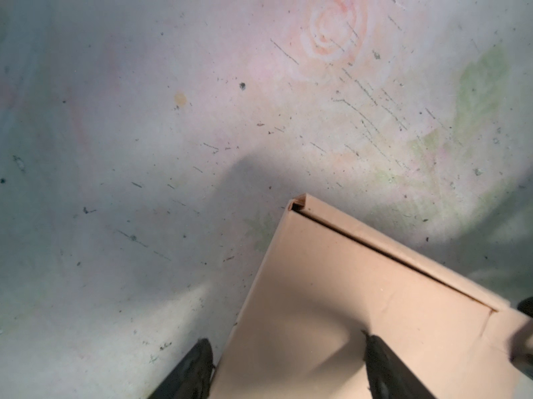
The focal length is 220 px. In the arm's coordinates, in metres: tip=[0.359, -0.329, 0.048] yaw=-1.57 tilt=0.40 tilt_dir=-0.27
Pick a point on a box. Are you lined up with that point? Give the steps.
Box: at (339, 281)
Where the gripper would land: (289, 340)
Offset right in the picture ≈ 0.018 m
Offset up in the picture ≈ 0.026 m
Picture right, in the arm's axes = (cos(yaw), sin(yaw)) = (cos(-1.57), sin(-1.57)) = (0.001, -1.000)
Picture up, in the arm's axes = (-sin(yaw), cos(yaw)) = (1.000, 0.001)
Move = offset right × picture right + offset up × picture up = 0.018 × (0.001, -1.000) + 0.026 × (1.000, 0.001) = (0.026, -0.018) m
Goal = tip + move = (0.359, -0.329) + (0.026, -0.018) = (0.385, -0.347) m
Distance to move = √(0.026² + (-0.018)²) = 0.032 m
Lined up (within 0.02 m)? 0.032 ≥ 0.02, so no
